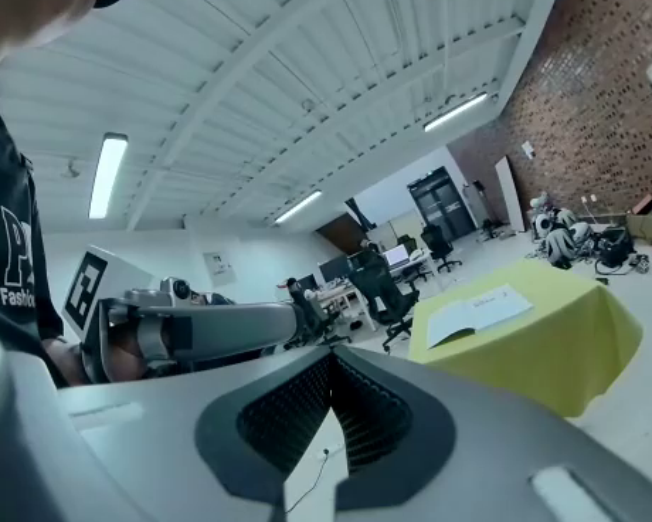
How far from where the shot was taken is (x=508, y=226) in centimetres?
480.5

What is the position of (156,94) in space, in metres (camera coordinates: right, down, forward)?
(-1.422, -1.333, 1.213)

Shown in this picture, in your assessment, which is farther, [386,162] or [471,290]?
[386,162]

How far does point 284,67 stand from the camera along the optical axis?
1526mm

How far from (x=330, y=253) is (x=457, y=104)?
5009 mm

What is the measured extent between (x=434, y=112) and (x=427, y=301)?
383.1 centimetres

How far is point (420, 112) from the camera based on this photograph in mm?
3020

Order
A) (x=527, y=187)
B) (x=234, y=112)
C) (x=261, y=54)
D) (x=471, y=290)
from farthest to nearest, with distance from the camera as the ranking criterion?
(x=527, y=187) > (x=234, y=112) > (x=261, y=54) > (x=471, y=290)

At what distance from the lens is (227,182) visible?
300.2 centimetres

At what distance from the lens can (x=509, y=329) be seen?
0.461 metres

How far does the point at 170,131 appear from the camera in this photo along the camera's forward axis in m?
1.647

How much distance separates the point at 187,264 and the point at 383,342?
10.165ft

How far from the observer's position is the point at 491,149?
4.127 meters

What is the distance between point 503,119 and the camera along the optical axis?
2968 mm

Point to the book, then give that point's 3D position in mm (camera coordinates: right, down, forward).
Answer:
[479,311], at (514, 178, 624)

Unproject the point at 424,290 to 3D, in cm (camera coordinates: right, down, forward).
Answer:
(186.4, 57.2, 385.9)

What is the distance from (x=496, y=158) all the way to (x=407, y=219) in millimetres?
2791

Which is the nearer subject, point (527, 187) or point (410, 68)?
point (410, 68)
